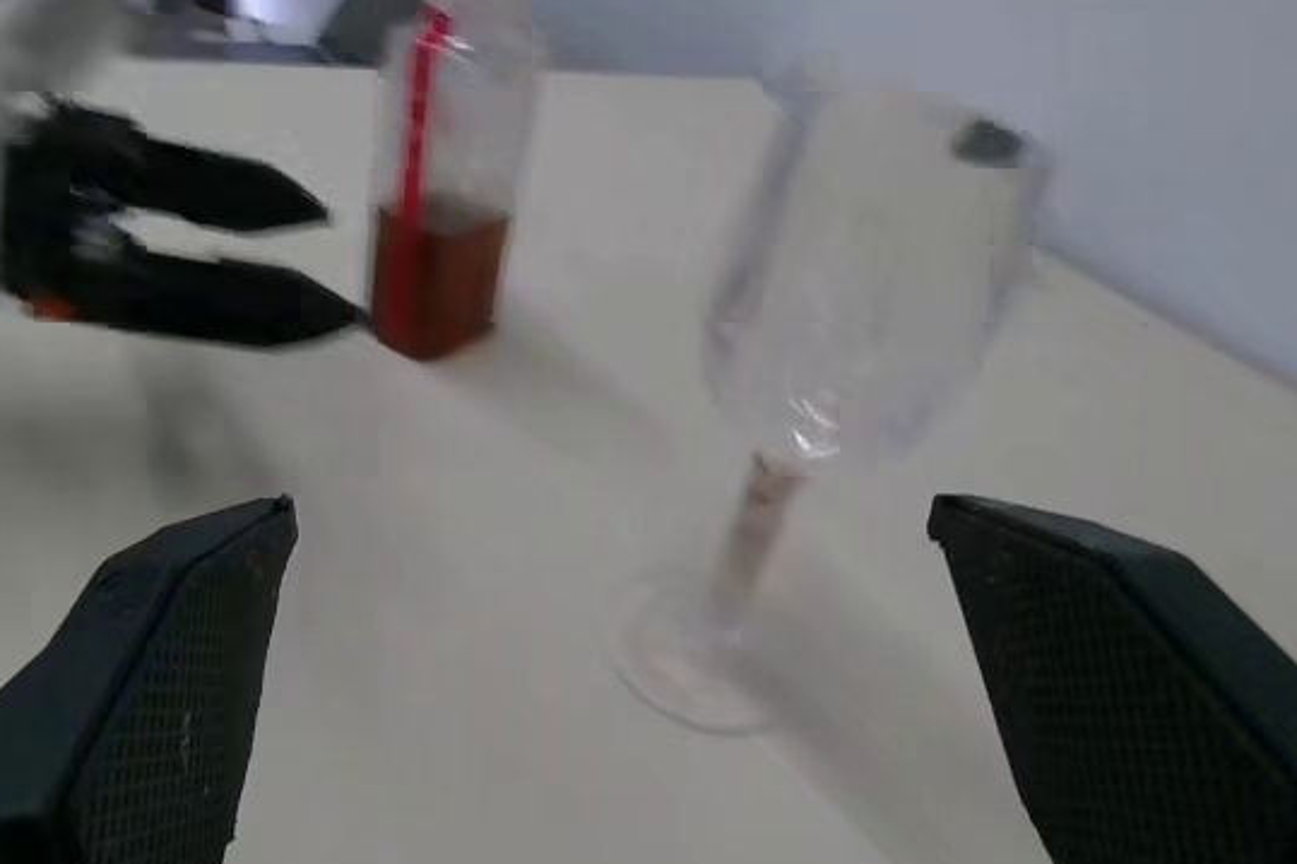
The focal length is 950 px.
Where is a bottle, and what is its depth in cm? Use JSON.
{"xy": [465, 66], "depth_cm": 34.9}
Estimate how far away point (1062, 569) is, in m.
0.080
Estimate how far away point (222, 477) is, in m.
0.335
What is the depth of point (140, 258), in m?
0.285
